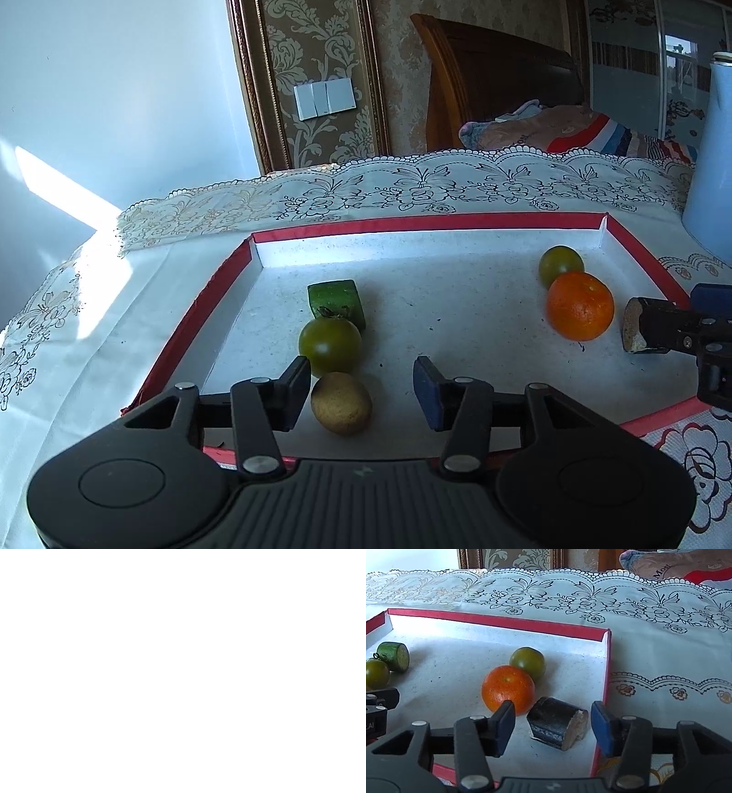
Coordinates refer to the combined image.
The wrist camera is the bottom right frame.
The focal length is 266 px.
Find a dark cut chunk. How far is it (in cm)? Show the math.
Location: (557, 727)
Opposite edges: (548, 745), (565, 702)
Apparent size = √((565 − 548)² + (745 − 702)²) = 46 px
True size ≈ 3.2 cm
Distance from the camera = focal length × true size / apparent size = 266 × 3.2 / 46 = 18.5 cm
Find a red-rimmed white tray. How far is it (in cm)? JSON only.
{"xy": [497, 621], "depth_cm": 30.0}
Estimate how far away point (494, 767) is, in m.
0.17
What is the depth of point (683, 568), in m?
0.92
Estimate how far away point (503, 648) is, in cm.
30.0
